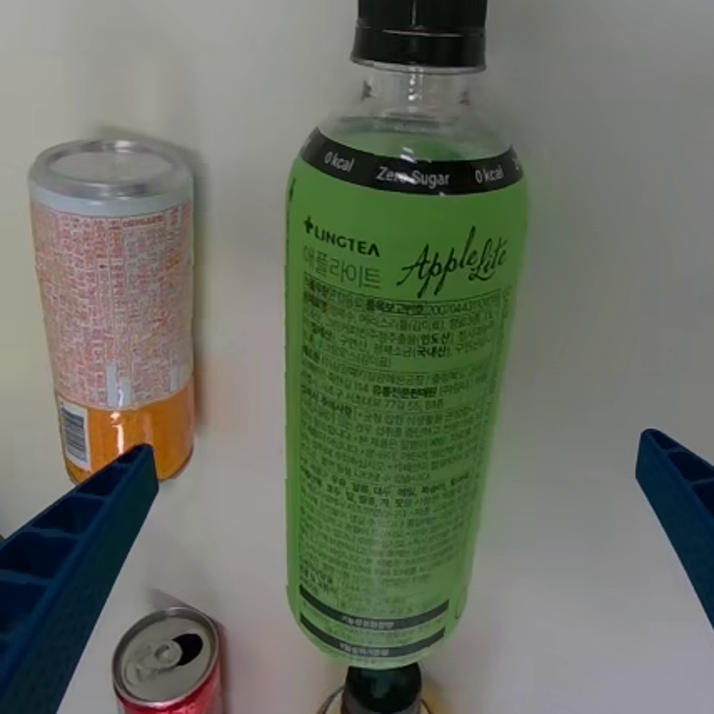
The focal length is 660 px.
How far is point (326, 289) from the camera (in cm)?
15.5
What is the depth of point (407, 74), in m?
0.149
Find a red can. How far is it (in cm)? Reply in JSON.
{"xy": [167, 699], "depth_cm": 31.7}
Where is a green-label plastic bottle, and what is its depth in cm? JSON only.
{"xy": [406, 382], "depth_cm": 16.0}
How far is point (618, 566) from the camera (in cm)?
22.6
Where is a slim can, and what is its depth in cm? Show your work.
Location: (114, 307)
Opposite edges: (42, 310), (193, 304)
Size in pixels = √((193 - 42)² + (310 - 304)²) = 151 px
Physical size ≈ 5.2 cm
Depth = focal length · physical size / size in pixels = 660 · 5.2 / 151 = 22.7 cm
